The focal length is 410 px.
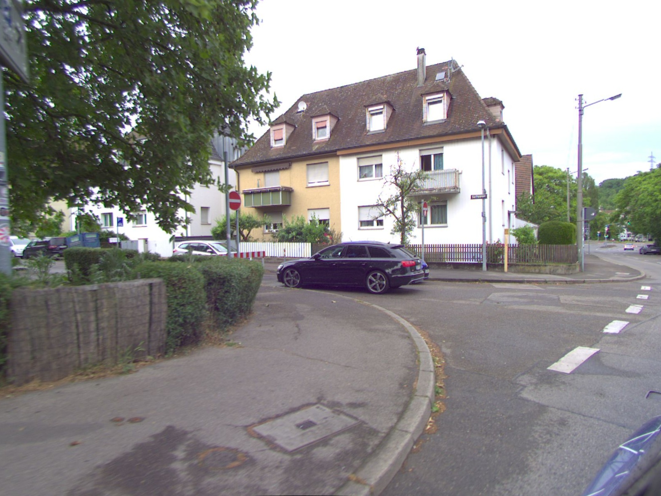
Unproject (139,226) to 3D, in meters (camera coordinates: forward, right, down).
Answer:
(35.07, -16.82, -1.82)

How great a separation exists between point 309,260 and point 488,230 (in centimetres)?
1260

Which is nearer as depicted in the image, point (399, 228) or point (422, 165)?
point (399, 228)

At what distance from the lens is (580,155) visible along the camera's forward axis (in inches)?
1006

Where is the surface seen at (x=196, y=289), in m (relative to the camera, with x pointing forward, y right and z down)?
(4.90, -1.64, 0.48)

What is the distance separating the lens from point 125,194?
740cm

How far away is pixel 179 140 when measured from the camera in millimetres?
5909

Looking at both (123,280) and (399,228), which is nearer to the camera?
(123,280)

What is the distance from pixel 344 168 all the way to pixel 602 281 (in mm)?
14525

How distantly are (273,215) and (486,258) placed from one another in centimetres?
1524

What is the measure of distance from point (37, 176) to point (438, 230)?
19960 millimetres

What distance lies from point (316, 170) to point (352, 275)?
15526 mm

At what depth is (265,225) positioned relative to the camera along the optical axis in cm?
2889

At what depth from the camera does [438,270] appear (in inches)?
711

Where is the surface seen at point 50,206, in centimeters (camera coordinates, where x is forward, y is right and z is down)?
(971, -694, -99)

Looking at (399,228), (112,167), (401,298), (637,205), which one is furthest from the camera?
(637,205)

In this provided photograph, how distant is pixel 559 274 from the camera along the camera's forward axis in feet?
54.9

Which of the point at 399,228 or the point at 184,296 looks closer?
the point at 184,296

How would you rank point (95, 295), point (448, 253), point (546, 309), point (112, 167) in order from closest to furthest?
point (95, 295) < point (112, 167) < point (546, 309) < point (448, 253)

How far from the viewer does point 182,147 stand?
7046 millimetres

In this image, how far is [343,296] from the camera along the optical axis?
10.1 metres

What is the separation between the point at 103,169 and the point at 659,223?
80527mm

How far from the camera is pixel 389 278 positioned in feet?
39.2
